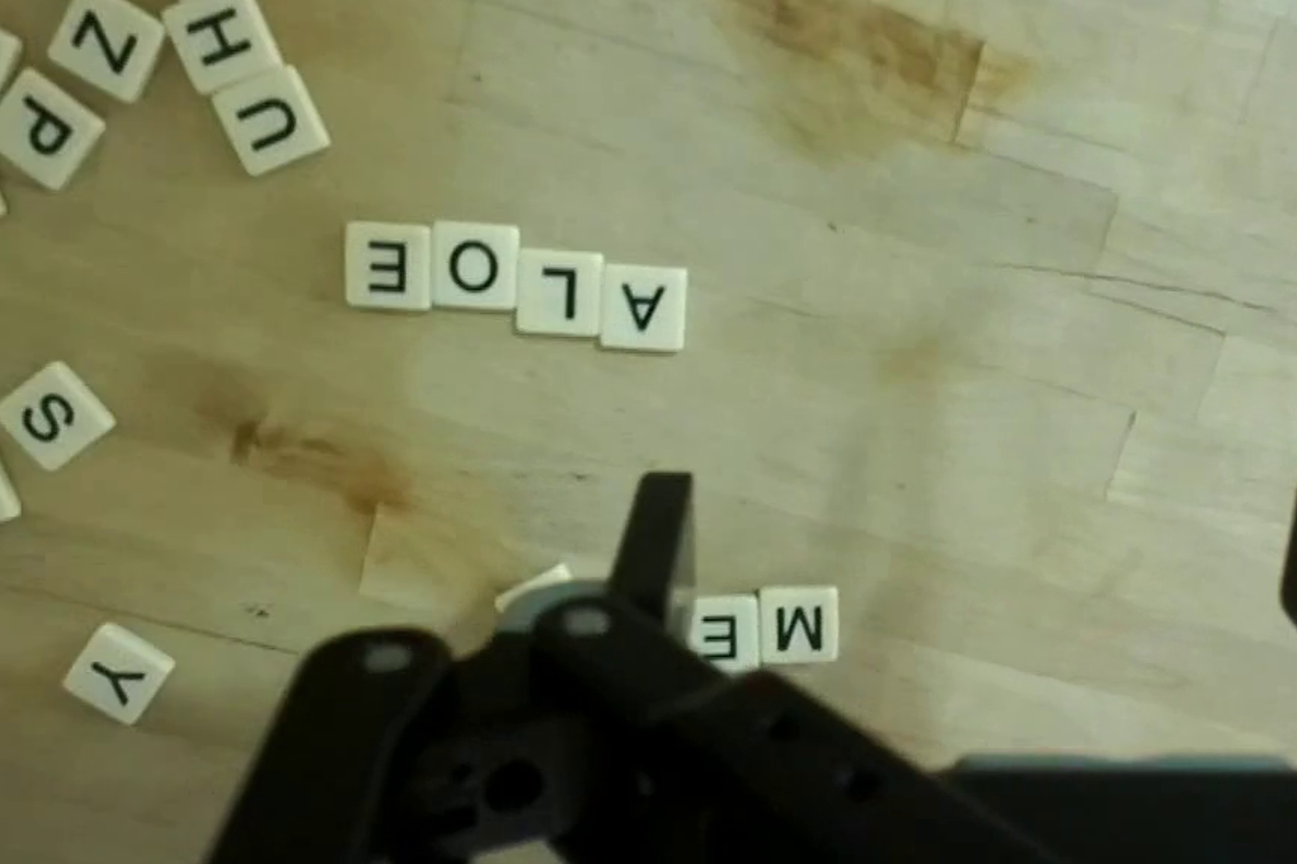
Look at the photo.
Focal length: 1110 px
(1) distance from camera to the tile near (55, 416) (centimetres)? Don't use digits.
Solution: twenty-five centimetres
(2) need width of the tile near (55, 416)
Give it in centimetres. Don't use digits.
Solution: two centimetres
